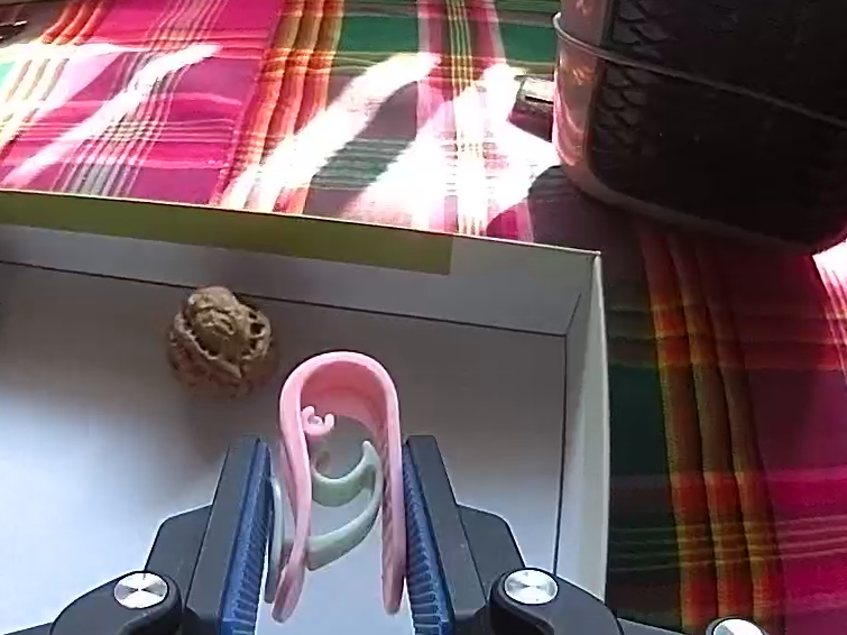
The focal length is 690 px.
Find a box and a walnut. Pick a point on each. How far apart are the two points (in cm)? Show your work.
Box: pixel (34, 485), depth ≈ 16.7 cm
Walnut: pixel (220, 343), depth ≈ 16.3 cm
Offset in the image plane ≈ 6.6 cm
Depth offset = 16.7 − 16.3 = 0.4 cm
Total distance = √(offset in the image plane² + depth offset²) = √(6.6² + 0.4²) = 6.6 cm
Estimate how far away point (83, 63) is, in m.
0.298
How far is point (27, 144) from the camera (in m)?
0.264
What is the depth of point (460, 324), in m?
0.190
